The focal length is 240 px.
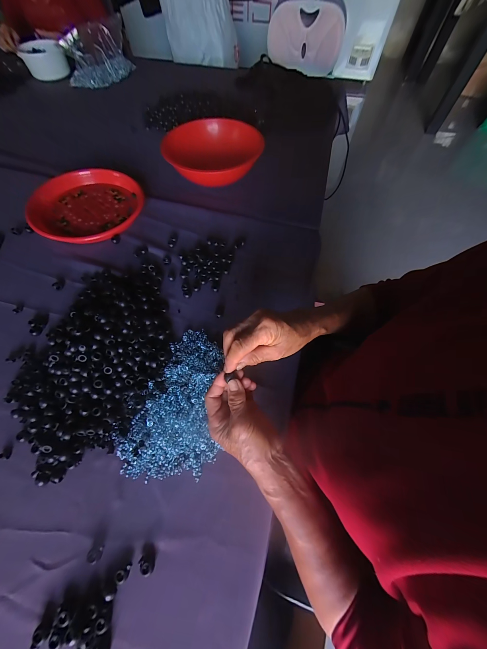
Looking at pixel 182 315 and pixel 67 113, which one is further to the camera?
pixel 67 113

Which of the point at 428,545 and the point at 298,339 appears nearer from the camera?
the point at 428,545

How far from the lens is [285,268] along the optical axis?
20.05 inches

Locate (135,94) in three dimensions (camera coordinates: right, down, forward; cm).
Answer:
(-36.3, -77.0, 79.6)

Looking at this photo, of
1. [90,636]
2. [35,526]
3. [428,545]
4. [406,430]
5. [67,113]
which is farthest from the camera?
[67,113]

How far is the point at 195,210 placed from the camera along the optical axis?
0.560m

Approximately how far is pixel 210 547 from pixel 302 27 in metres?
1.791

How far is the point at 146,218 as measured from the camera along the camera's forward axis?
54.7 centimetres

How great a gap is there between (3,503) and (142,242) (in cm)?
46.1

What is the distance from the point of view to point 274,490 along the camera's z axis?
261 mm

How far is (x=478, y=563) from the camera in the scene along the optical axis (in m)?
0.122

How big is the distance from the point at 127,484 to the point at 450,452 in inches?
13.91

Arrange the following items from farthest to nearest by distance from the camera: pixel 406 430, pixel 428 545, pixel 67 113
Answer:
pixel 67 113
pixel 406 430
pixel 428 545

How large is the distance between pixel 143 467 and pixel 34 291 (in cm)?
39.1

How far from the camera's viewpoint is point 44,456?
0.320 meters

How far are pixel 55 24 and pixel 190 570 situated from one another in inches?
68.02

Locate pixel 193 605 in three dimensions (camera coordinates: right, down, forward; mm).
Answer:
(-56, 317, 268)

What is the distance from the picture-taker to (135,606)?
26.4 cm

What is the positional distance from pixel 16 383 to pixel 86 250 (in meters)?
0.277

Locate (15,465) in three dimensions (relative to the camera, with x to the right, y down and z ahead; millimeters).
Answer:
(-309, 192, 322)

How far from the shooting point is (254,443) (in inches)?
10.39

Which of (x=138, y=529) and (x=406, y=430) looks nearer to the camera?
(x=406, y=430)

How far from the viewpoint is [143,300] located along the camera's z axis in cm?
42.5
